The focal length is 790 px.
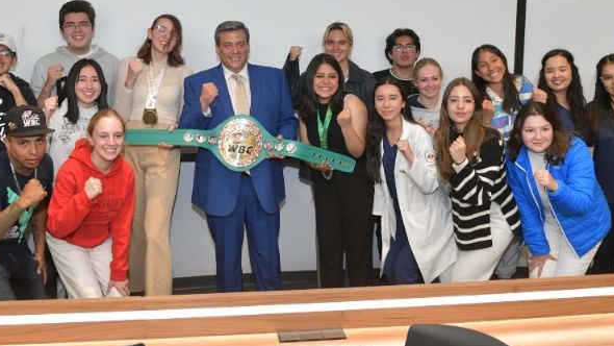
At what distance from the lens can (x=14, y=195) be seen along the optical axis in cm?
355

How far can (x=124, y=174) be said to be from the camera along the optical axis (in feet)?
12.6

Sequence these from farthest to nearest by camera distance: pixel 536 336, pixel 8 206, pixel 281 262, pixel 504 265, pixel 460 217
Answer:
1. pixel 281 262
2. pixel 504 265
3. pixel 460 217
4. pixel 8 206
5. pixel 536 336

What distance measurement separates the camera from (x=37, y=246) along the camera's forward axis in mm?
3974

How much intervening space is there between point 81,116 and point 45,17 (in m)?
1.22

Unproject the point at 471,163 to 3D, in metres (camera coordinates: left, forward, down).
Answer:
(-0.85, 4.10, -0.05)

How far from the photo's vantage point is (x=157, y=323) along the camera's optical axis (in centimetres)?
279

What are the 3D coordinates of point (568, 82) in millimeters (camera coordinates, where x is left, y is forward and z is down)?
(-1541, 4711, -532)

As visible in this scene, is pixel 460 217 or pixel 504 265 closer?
pixel 460 217

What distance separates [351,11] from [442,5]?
2.28 feet

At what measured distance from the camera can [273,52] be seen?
5676 millimetres

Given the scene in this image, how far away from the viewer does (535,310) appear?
10.0 ft

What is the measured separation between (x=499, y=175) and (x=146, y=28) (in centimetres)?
270

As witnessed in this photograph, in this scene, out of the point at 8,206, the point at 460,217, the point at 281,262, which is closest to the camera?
the point at 8,206

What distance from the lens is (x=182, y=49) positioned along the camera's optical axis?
18.2 ft

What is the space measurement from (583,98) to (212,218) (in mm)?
2332

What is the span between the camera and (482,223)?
416cm

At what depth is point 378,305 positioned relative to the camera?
9.60 feet

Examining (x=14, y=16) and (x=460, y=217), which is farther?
(x=14, y=16)

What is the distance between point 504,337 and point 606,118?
2274 millimetres

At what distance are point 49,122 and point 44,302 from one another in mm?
1957

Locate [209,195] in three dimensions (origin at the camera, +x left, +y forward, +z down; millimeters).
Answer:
(578, 4663, 132)
